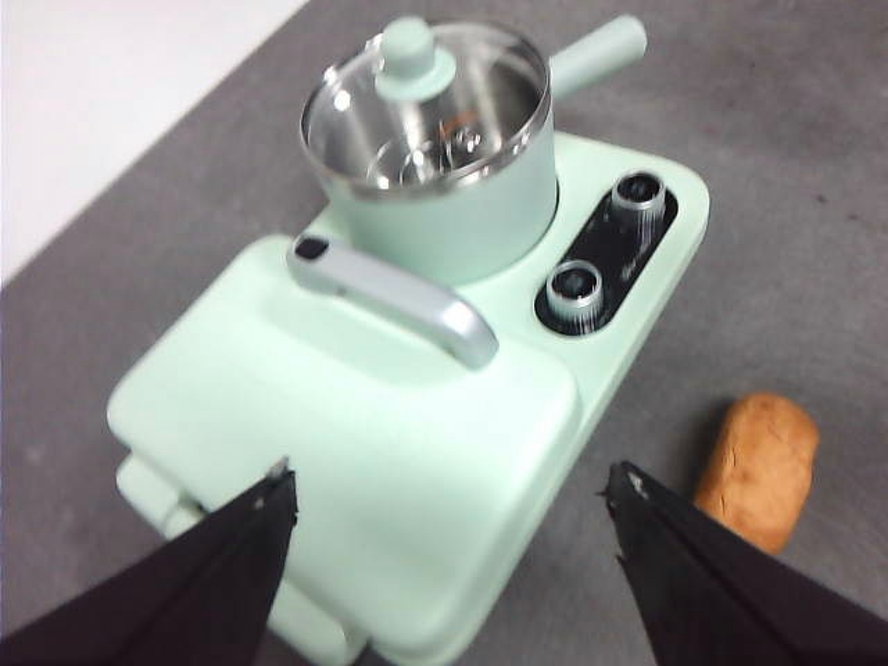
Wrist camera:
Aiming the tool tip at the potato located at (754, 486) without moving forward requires 15.4 cm right and 11.8 cm down.
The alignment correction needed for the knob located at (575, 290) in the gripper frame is 7.1 cm right and 3.7 cm down.
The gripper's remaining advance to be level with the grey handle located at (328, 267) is 24.7 cm.
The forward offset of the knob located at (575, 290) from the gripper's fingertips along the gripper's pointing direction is 25.9 cm.
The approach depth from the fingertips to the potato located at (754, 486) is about 17.5 cm.
